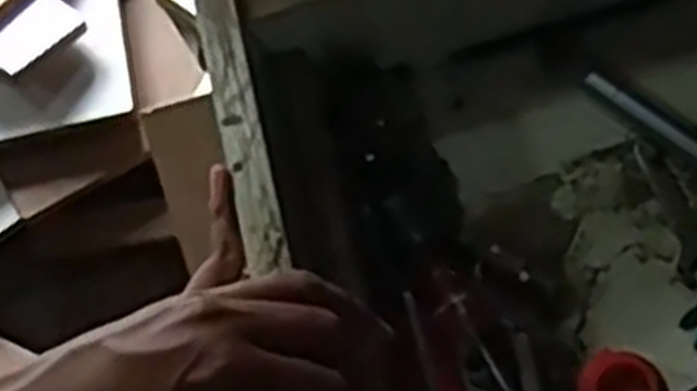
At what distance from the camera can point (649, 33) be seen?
0.561m

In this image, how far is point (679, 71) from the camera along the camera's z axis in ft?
1.811

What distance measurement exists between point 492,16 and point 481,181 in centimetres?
8.5

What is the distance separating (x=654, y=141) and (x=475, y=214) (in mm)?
93

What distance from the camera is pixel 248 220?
464 millimetres

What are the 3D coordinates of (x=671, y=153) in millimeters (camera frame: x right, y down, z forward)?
(156, -20, 535)

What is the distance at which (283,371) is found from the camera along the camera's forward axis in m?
0.410

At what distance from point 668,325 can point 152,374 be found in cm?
24.2

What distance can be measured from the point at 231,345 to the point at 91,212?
858 millimetres

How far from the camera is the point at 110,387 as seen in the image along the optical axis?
401 millimetres

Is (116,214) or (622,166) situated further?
(116,214)

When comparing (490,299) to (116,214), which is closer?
(490,299)

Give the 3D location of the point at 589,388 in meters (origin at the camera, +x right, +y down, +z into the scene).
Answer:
(0.107, 0.085, 0.491)

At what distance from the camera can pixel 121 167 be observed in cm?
121.0

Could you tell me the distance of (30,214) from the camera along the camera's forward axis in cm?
121.3

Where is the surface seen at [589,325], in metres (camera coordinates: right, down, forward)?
(0.112, 0.060, 0.516)

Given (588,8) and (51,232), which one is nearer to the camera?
(588,8)

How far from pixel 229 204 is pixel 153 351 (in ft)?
0.286

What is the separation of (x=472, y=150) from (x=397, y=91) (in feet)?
0.159

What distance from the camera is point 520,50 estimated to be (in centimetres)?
57.2

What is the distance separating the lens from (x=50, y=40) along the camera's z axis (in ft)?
3.935
